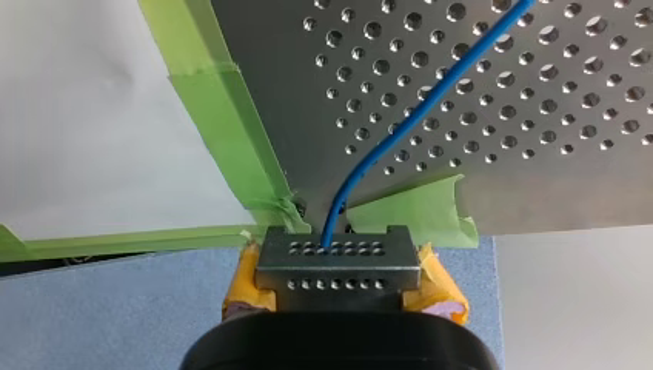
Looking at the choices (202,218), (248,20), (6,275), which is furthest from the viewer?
(6,275)

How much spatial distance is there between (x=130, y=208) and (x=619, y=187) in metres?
0.344

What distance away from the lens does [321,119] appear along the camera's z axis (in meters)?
0.277

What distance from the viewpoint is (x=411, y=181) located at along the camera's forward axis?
0.981 ft

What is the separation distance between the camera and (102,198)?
36.4 cm

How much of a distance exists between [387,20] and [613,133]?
0.138 metres

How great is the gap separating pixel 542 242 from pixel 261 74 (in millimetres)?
281

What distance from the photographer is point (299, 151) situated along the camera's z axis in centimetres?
29.8

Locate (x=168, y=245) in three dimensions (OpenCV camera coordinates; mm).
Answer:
(-137, 41, 399)

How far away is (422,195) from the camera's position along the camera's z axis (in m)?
0.298

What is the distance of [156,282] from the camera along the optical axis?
0.419 m

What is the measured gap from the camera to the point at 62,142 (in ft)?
1.078

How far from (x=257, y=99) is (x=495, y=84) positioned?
0.133 meters

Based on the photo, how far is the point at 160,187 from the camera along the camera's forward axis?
0.344m

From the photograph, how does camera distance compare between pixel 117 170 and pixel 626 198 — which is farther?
pixel 117 170

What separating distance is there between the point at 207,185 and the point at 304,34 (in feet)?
0.465

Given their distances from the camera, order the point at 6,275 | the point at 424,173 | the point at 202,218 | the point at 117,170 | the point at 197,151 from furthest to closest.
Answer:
the point at 6,275 → the point at 202,218 → the point at 117,170 → the point at 197,151 → the point at 424,173

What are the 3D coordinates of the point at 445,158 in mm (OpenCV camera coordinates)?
(71, -24, 281)

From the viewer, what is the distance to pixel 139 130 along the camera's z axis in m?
0.307

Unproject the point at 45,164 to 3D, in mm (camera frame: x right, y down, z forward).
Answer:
(-212, -25, 349)

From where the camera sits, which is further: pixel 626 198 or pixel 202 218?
pixel 202 218

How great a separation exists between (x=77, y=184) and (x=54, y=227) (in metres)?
0.075

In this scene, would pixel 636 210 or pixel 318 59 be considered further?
pixel 636 210
